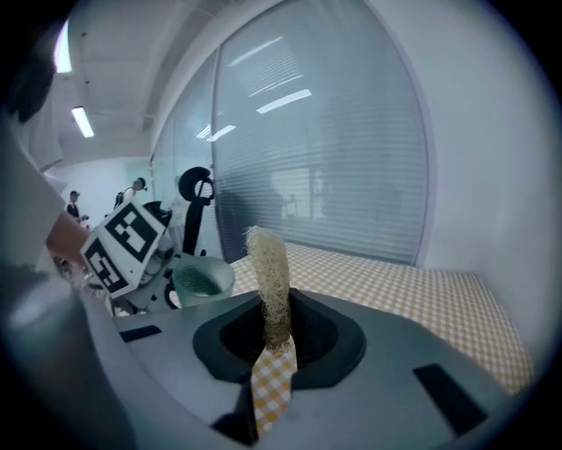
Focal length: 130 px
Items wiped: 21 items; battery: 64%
Find the distance between the surface at (319, 330) and the camera. Roughly is fine. -> around 63 mm
Find the depth of the tan loofah sponge near (269, 282). Roughly is fine. -> around 91 mm
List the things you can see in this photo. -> A gripper, a loofah-like object, a checkered cloth, a pale green cup-like container, a black-and-white marker, a glass partition, ceiling lights and people.
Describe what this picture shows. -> A wide-angle view from a gripper shows a tan, fibrous loofah-like object in front of a checkered cloth, with a frosted glass partition and a few people in the background.
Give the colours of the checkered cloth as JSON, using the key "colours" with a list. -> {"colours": ["yellow", "white"]}
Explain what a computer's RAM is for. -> RAM temporarily holds the data and programs a computer is using so that the processor can reach them quickly.
Taking depth into account, what's the distance between the surface at (402, 229) and the tan loofah sponge near (269, 282)? Roughly is fine. -> around 465 mm
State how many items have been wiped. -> 21 items
